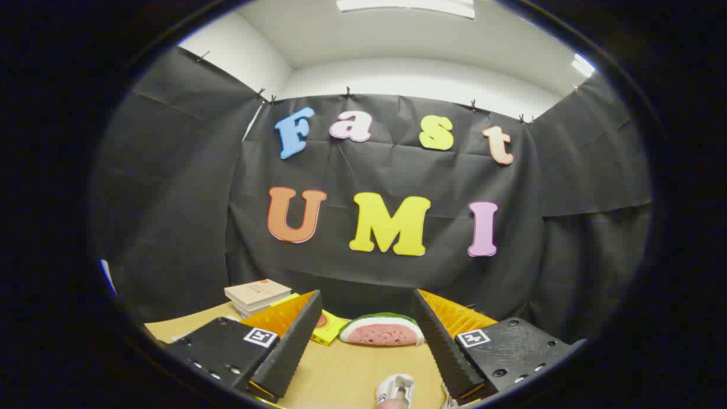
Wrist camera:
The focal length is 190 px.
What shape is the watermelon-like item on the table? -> Roughly a half circle
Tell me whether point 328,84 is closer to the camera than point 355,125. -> No.
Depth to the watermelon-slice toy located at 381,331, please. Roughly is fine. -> About 48 centimetres.
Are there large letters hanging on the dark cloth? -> Yes, colourful letters are hanging on the dark cloth.
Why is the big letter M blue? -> It isn't blue; the M is yellow.
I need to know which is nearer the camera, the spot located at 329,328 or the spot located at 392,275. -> The spot located at 329,328.
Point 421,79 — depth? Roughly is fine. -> About 110 centimetres.
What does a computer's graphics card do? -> It processes and produces the images shown on the screen.
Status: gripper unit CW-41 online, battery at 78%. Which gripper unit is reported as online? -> CW-41
